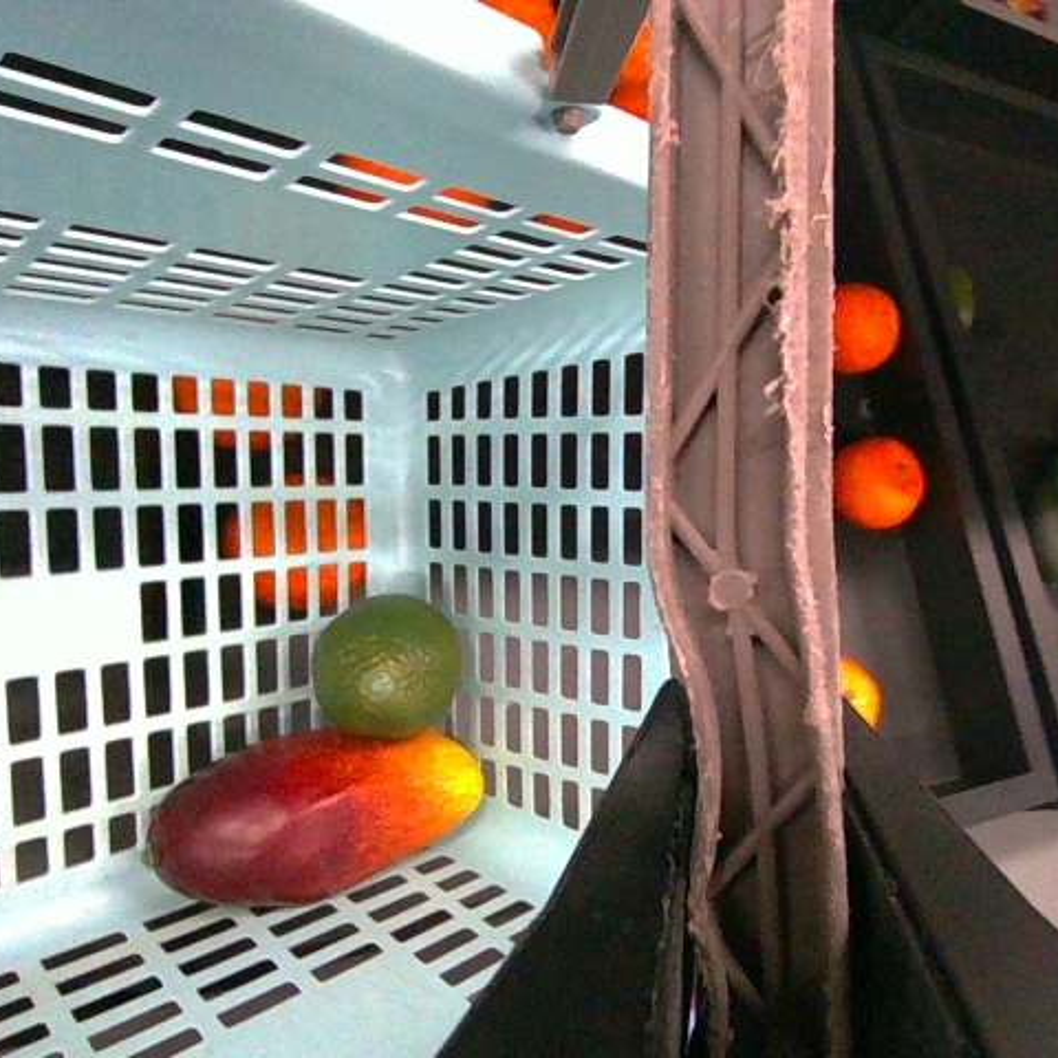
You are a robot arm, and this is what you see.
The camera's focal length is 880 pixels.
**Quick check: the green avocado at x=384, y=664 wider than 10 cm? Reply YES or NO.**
NO

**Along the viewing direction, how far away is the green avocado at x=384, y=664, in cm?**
32.6 cm

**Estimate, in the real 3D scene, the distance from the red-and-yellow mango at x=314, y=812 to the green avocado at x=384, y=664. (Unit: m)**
0.056 m

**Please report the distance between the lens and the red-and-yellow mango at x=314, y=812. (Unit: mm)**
302 mm

